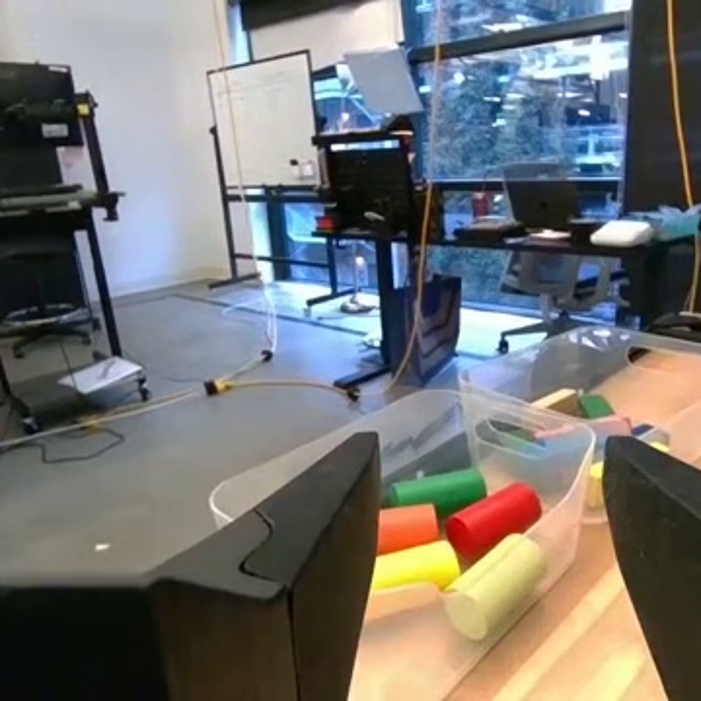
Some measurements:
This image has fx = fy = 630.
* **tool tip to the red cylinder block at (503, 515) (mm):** 291
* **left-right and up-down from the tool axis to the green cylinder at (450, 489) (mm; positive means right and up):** (9, -166)
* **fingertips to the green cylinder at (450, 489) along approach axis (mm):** 260
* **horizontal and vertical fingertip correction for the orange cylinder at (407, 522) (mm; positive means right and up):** (-18, -167)
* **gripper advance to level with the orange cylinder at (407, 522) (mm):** 225
